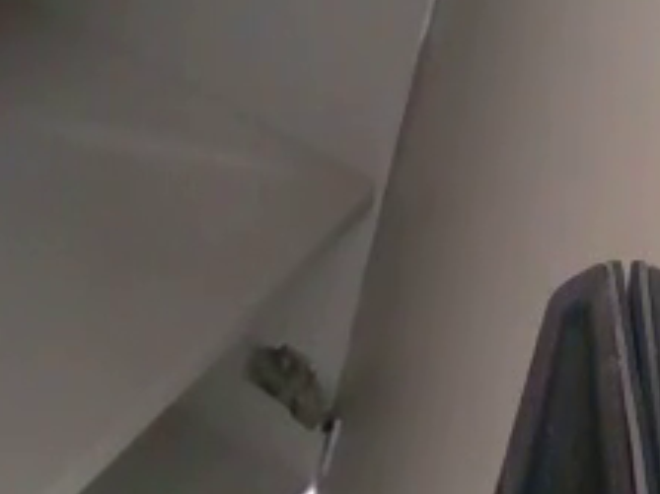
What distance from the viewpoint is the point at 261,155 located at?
51.5 cm

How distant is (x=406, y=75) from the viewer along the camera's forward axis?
0.47 metres

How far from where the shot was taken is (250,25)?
50.1 centimetres

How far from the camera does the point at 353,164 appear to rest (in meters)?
0.51

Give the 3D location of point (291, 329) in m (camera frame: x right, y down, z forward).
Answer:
(-0.020, 0.048, 0.572)

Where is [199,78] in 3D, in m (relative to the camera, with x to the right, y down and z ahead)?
(-0.063, -0.085, 0.535)

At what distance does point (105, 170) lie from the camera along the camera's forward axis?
1.579ft

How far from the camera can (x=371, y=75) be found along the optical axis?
48.0cm

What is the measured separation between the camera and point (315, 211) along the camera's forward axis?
488mm

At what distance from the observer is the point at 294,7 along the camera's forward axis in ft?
1.58

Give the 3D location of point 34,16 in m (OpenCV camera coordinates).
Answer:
(-0.147, -0.117, 0.561)

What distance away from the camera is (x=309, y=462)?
23.21 inches
